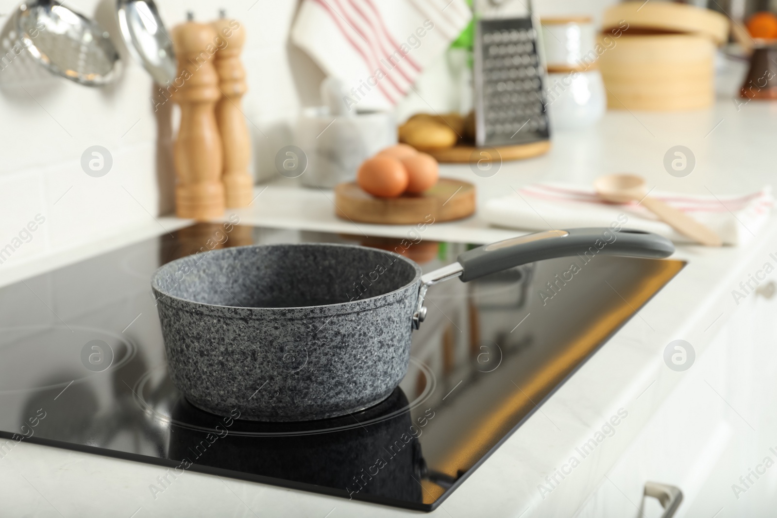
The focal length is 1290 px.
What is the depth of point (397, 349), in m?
0.80
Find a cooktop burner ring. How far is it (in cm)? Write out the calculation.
Pixel: (318, 431)
Opposite edges: (143, 412), (433, 392)
Size in pixels = sqrt((433 - 143)**2 + (412 - 392)**2) = 291 px
Actual size ~ 19.0 cm
Depth = focal length * actual size / size in pixels = 1290 * 19.0 / 291 = 84.2 cm
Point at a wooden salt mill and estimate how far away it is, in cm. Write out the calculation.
Pixel: (197, 125)
Opposite edges: (190, 13), (200, 220)
Size in pixels = sqrt((200 - 190)**2 + (220 - 13)**2) = 207 px
Actual size ~ 20.3 cm
Depth = focal length * actual size / size in pixels = 1290 * 20.3 / 207 = 126.5 cm
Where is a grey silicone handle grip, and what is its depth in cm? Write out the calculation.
Pixel: (561, 248)
Opposite edges: (458, 259), (671, 242)
Size in pixels = sqrt((671 - 458)**2 + (259 - 242)**2) = 214 px
Actual size ~ 14.2 cm
Depth = focal length * actual size / size in pixels = 1290 * 14.2 / 214 = 85.6 cm
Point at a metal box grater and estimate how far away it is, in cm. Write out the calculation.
Pixel: (508, 83)
Opposite edges: (505, 18), (513, 143)
Size in pixels = sqrt((513 - 505)**2 + (143 - 18)**2) = 125 px
Actual size ~ 15.9 cm
Depth = focal length * actual size / size in pixels = 1290 * 15.9 / 125 = 164.1 cm
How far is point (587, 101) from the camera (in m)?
1.85
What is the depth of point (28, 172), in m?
1.12
